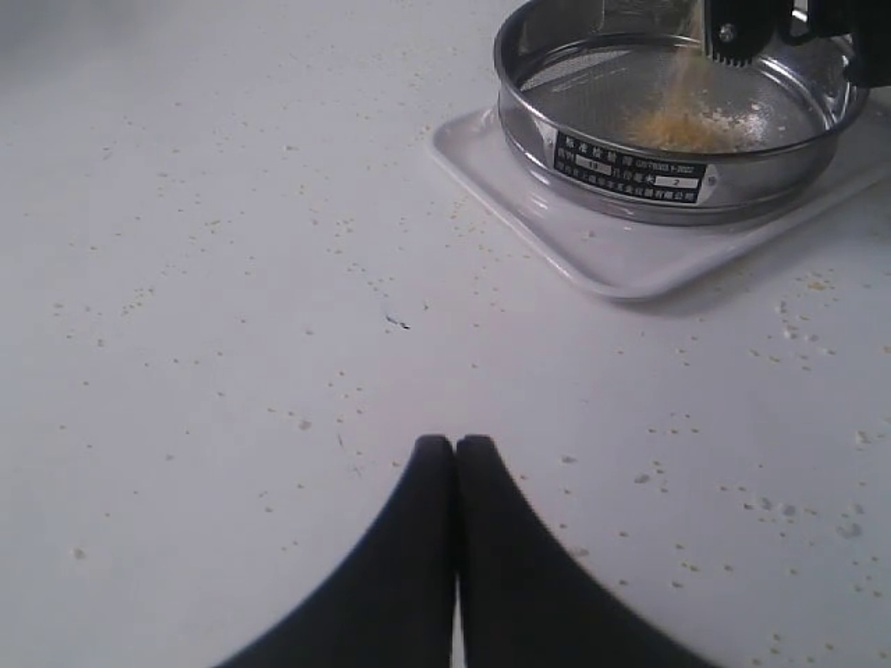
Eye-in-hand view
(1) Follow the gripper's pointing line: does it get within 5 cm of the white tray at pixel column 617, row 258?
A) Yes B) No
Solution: B
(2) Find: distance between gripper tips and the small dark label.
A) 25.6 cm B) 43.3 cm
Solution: A
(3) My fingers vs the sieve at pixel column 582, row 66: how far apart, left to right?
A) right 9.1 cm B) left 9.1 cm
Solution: A
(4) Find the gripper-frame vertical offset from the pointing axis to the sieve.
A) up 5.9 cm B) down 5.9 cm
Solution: A
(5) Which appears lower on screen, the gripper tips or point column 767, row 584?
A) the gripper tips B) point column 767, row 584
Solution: B
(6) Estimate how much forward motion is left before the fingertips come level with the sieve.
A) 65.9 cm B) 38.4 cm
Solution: B
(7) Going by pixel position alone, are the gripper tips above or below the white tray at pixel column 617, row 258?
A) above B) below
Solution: B
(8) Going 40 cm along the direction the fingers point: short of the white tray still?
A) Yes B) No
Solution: B
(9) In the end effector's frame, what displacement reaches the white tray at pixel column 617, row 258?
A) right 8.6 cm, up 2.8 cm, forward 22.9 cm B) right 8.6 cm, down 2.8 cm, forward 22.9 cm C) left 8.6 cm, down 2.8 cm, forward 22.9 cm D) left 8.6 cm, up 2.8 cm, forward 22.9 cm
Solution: B
